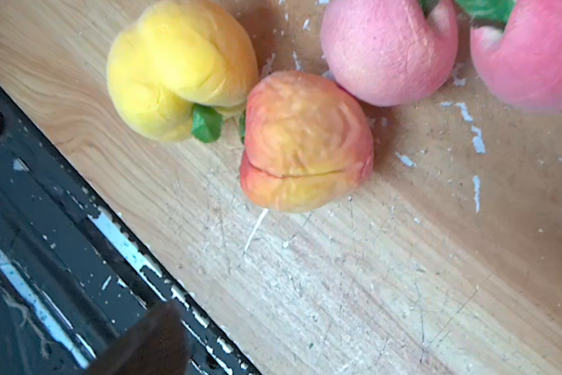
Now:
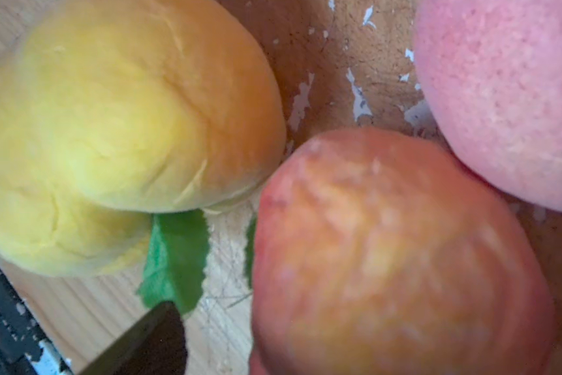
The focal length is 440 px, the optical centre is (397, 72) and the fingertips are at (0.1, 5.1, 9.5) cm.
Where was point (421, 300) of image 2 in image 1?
[312, 120]
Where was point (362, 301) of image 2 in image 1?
[289, 118]
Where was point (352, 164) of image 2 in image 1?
[290, 77]
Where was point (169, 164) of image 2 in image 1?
[210, 77]
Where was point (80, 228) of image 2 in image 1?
[168, 104]
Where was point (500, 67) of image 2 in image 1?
[344, 36]
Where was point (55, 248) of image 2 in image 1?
[156, 112]
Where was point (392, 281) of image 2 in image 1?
[301, 112]
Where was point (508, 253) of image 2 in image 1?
[351, 115]
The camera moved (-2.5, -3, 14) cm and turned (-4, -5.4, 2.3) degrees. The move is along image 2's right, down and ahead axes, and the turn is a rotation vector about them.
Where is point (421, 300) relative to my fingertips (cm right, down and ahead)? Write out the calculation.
In image 1: (312, 120)
Lens distortion: small
Without the rotation = (312, 120) rotated by (4, 5.4, -2.3) degrees = (356, 91)
Shift in y = 91 − 300 = -209 px
Pixels from centre = 91 − 72 = 19 px
Depth = (focal length × move down − pixels from centre × move ahead) / shift = (440 × (-3) − 19 × 14) / (-209) = (-1320 − 266) / (-209) = -1586 / (-209) = 7.6 cm
Right of the camera ≈ 0.4 cm
Down from the camera ≈ 3.7 cm
From the fingertips = (right, down, depth) − fingertips = (0.4, 3.7, 7.6) − (0.1, 5.1, 9.5) = (0.3, -1.4, -1.9) cm
Would closing now pinch that exact spot? no
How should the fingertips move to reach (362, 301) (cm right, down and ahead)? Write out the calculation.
In image 1: (289, 118)
Lens distortion: small
Without the rotation = (289, 118) rotated by (4, 5.4, -2.3) degrees = (334, 90)
Shift in y = 90 − 301 = -211 px
Pixels from centre = 90 − 72 = 18 px
Depth = (focal length × move down − pixels from centre × move ahead) / shift = (440 × (-3) − 18 × 14) / (-211) = (-1320 − 252) / (-211) = -1572 / (-211) = 7.5 cm
Right of the camera ≈ -0.6 cm
Down from the camera ≈ 3.6 cm
From the fingertips = (right, down, depth) − fingertips = (-0.6, 3.6, 7.5) − (0.1, 5.1, 9.5) = (-0.7, -1.5, -2.0) cm
Would closing now pinch that exact spot? no
